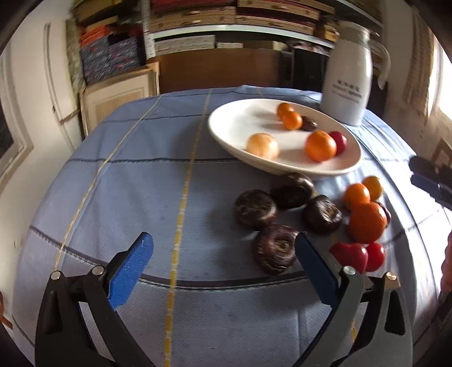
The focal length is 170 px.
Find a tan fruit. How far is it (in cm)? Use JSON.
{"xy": [263, 145], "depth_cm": 20.2}
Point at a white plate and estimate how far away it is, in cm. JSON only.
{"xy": [231, 124], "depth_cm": 29.2}
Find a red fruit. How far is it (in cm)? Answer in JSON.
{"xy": [339, 141], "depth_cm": 22.0}
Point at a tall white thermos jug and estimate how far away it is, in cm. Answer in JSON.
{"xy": [347, 93], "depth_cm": 30.8}
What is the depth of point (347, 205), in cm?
16.7
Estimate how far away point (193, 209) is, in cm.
18.4
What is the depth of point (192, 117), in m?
0.355
